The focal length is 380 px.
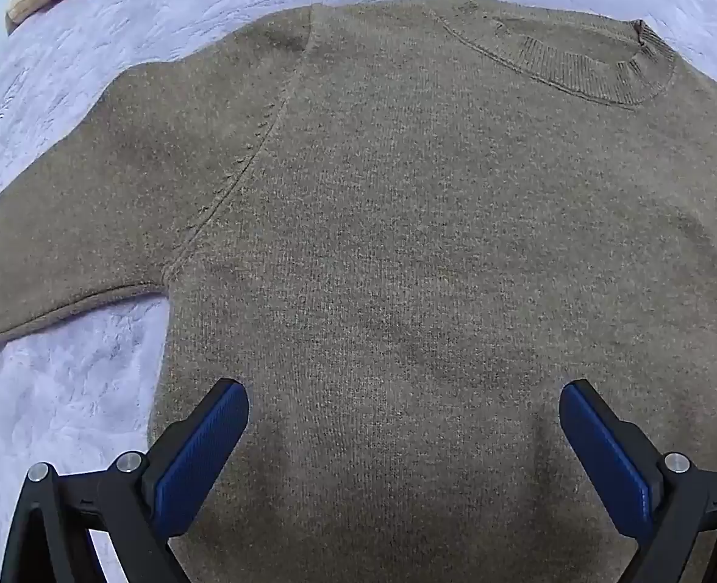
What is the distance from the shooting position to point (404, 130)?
11.31 inches

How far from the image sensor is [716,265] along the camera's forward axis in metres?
0.21

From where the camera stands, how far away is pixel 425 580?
0.19m

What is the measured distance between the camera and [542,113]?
0.900 feet

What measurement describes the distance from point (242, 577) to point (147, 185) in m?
0.34

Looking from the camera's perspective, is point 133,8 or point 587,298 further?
point 133,8

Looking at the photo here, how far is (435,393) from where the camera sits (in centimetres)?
22.7

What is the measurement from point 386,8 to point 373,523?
48.6 cm

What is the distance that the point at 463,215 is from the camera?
26.0 cm

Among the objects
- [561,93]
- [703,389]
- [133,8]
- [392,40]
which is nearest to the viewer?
[703,389]

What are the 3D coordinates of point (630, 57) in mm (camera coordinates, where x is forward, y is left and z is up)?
(277, -299, 263)

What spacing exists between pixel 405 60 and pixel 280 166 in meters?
0.16

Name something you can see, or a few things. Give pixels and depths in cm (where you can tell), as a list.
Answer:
- brown knit sweater (430, 235): 25.9 cm
- lilac bedspread (64, 406)

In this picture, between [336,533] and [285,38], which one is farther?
[285,38]

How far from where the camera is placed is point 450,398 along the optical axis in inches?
8.83

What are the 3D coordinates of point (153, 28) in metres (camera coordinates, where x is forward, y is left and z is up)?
(0.426, 0.346, 0.408)

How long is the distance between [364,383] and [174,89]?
358mm

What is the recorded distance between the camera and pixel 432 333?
0.24 meters
